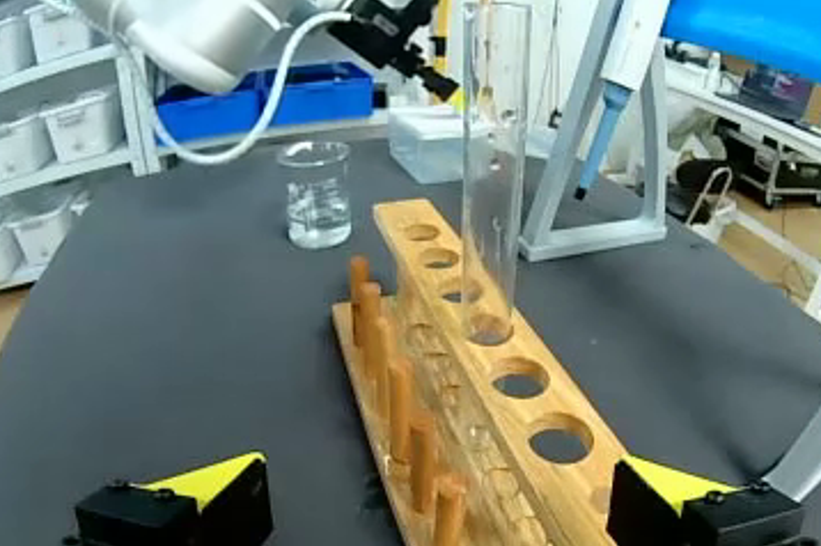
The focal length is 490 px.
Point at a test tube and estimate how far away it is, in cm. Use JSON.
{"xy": [496, 26], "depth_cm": 12.8}
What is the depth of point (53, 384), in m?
0.26
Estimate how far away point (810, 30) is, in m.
0.18
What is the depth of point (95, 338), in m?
0.31
